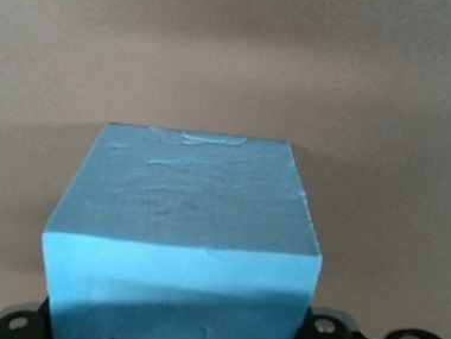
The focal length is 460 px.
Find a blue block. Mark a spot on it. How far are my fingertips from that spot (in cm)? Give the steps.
Where the fingertips would meet: at (183, 298), depth ≈ 16.4 cm
Blue block: at (180, 250), depth ≈ 10.3 cm
Ahead = object depth - fingertip depth = 10.3 - 16.4 = -6.1 cm
Right of the fingertips ≈ 0.3 cm
Down from the fingertips ≈ -3.4 cm
Straight-line distance = √(ahead² + right² + down²) = √((-6.1)² + 0.3² + (-3.4)²) = 7.0 cm
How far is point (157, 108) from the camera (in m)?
0.149
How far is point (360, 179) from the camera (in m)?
0.158
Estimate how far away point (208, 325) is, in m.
0.111
